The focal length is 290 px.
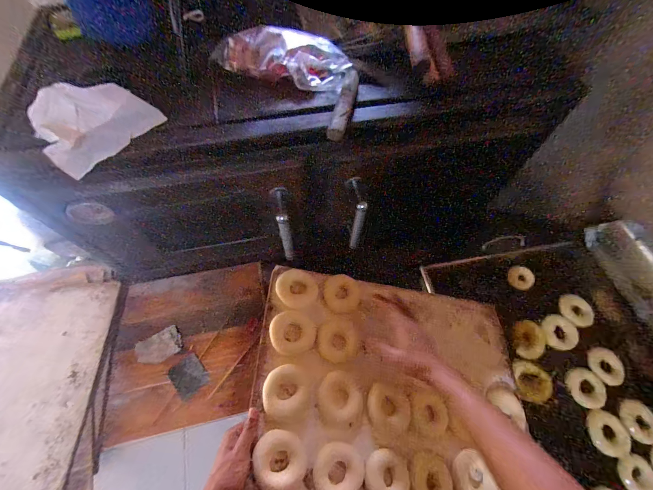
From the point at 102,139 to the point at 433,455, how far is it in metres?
0.86

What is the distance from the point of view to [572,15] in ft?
1.99

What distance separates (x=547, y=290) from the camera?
821 mm

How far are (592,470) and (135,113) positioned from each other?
4.100 ft

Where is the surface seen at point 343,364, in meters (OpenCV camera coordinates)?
(0.033, 0.231, 0.565)

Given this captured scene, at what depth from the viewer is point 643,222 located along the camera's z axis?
29.99 inches

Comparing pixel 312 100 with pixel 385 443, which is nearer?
pixel 385 443

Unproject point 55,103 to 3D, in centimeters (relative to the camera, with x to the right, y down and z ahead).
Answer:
(-46.4, -24.1, 49.9)

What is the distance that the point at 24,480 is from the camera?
68.3 cm

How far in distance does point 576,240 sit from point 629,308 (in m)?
0.22

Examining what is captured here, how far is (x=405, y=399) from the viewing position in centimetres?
55.8

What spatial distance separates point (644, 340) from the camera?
76.7cm

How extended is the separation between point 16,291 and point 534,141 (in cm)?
149.1

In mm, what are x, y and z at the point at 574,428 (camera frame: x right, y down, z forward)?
(583, 432, 687)

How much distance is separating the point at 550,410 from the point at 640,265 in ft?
1.49

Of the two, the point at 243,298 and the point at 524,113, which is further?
the point at 243,298

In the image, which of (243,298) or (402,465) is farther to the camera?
(243,298)

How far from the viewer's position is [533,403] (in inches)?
28.24

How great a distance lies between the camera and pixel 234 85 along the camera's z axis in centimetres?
62.8

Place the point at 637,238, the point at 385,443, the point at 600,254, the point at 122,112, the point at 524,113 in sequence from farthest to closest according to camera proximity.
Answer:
the point at 600,254
the point at 637,238
the point at 524,113
the point at 122,112
the point at 385,443

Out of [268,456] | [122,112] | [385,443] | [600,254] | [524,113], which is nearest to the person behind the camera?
[268,456]

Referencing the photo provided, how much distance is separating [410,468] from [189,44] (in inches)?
35.67

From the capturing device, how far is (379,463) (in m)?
0.51
